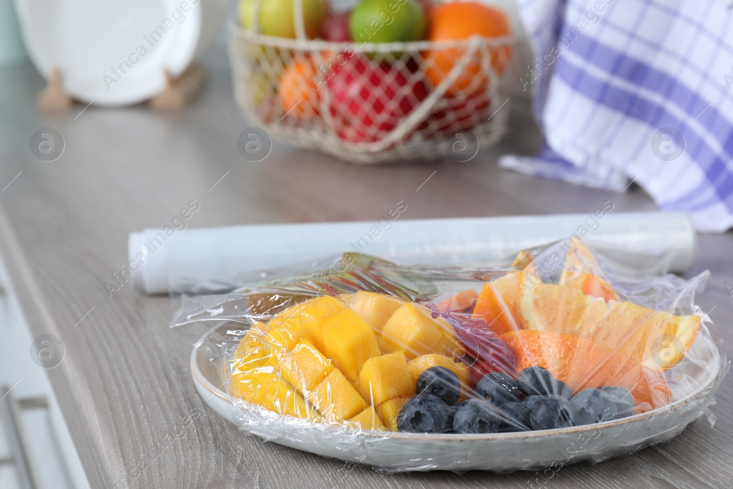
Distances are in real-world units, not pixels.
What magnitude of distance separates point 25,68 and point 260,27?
0.98 meters

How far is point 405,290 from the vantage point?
1.37 feet

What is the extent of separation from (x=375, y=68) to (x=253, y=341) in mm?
597

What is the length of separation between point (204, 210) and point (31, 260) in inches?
7.9

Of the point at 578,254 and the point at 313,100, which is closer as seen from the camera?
the point at 578,254

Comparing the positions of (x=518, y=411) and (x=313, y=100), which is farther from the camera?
(x=313, y=100)

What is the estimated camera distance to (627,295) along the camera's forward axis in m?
0.44

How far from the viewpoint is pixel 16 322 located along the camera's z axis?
2.51 ft

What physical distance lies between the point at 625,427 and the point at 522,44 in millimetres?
816

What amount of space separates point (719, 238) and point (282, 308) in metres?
0.55

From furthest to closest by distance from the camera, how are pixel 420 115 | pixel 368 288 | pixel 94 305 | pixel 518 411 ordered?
pixel 420 115
pixel 94 305
pixel 368 288
pixel 518 411

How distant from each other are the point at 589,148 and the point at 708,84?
0.16 meters

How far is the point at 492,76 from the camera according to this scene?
94 centimetres

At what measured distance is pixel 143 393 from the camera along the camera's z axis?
0.45 meters

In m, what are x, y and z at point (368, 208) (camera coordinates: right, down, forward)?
(0.00, -0.04, 0.84)

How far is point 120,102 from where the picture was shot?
1.39 metres

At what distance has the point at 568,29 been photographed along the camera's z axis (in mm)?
871

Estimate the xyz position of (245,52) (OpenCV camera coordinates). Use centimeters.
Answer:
(-18, -28, 105)

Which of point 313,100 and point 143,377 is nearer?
point 143,377

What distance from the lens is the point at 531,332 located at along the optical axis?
0.37 metres

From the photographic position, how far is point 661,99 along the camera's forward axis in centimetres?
84

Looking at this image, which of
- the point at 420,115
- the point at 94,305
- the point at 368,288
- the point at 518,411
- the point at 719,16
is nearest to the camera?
the point at 518,411

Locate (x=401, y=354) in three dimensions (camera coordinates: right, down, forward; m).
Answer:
(0.02, 0.05, 0.35)
